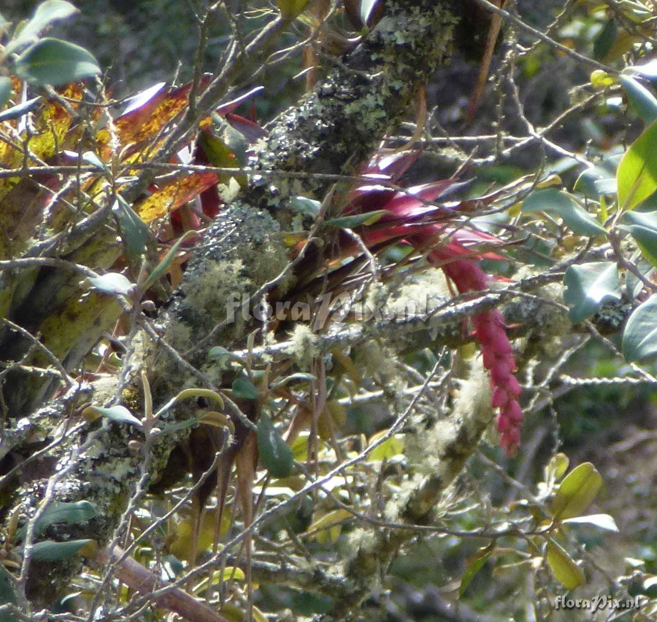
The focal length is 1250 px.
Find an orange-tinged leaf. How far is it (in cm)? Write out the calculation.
Position in the image: (150, 116)
Opposite edges: (104, 144), (208, 79)
Apparent size = √((208 − 104)² + (144 − 79)²) = 123 px
Real size ≈ 10.3 cm
Distance from the camera = focal length × real size ÷ apparent size = 1250 × 10.3 ÷ 123 = 104.7 cm
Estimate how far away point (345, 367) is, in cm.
108.9
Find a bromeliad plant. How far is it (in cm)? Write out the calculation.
Position in the image: (441, 251)
Opposite edges: (375, 156), (519, 437)
Apparent size = √((519 − 375)² + (437 − 156)²) = 316 px
Real size ≈ 26.3 cm
Distance from the camera = focal length × real size ÷ apparent size = 1250 × 26.3 ÷ 316 = 104.0 cm
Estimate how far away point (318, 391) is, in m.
1.049
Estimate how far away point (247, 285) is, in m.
0.980
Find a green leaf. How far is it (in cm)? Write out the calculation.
Position in the image: (563, 210)
Opposite edges: (530, 194), (606, 232)
Apparent size = √((606 − 530)² + (232 − 194)²) = 85 px
Real size ≈ 6.0 cm
Distance from the camera = focal length × real size ÷ apparent size = 1250 × 6.0 ÷ 85 = 88.2 cm
